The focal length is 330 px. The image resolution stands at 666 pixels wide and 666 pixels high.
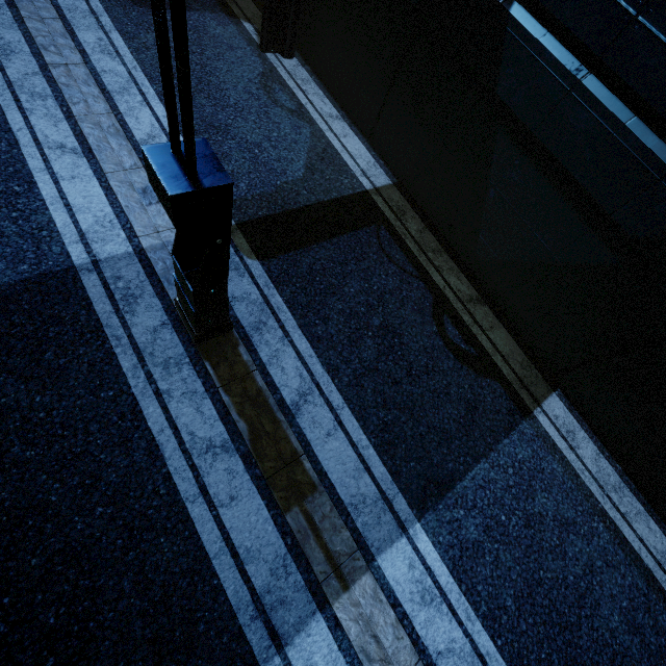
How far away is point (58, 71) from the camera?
18.1 feet

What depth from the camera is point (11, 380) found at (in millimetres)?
3615

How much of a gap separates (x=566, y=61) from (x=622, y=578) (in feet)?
22.9

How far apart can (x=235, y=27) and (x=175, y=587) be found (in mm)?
10432

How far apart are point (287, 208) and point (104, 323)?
132 inches

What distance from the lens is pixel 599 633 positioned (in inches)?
172

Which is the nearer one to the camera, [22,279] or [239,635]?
[239,635]

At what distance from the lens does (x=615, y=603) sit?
15.1ft

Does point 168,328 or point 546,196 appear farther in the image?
point 546,196

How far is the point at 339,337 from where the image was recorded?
199 inches

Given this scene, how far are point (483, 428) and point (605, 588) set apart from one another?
103 inches

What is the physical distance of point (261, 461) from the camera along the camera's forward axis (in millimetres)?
3998

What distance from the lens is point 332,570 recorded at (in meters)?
3.75

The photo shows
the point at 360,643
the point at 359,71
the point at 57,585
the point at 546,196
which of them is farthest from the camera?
the point at 359,71

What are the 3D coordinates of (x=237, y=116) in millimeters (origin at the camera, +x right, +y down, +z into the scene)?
(-1830, -4169, 6398)

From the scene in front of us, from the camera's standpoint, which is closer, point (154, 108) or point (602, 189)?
point (602, 189)

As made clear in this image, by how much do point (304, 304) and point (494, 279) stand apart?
3597mm

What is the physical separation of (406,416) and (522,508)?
211cm

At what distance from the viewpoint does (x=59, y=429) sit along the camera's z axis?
3562mm

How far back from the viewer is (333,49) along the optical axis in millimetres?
7016

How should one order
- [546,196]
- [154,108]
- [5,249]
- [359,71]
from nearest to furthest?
[5,249]
[546,196]
[154,108]
[359,71]

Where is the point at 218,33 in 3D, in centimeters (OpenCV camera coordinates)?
(-252, -655, 729)

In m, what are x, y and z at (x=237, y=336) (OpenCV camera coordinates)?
(-1.30, 0.05, 4.55)
